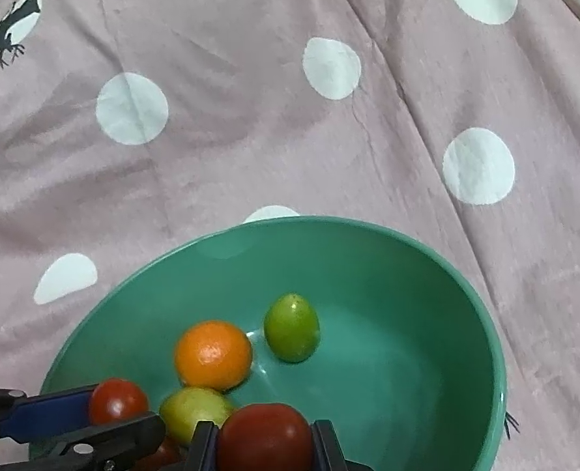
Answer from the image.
Work out whether the spot at pixel x=158, y=443 or the spot at pixel x=464, y=23 is the more distant one. spot at pixel x=464, y=23
Is the spot at pixel x=254, y=434 more in the foreground than the spot at pixel x=171, y=389? yes
What distance is there between the spot at pixel x=171, y=389 and the spot at pixel x=172, y=219? (Unit: centimetres) No need to be exact. Just the number. 19
Tell me how far it is between the spot at pixel x=378, y=369 and the spot at pixel x=254, y=434. (Unit: centimetres) No need to be exact. Just the number. 14
What depth would a depth sensor at the camera report for the spot at pixel x=92, y=201? (Unit: centimetres) No need to be exact. Just the number. 35
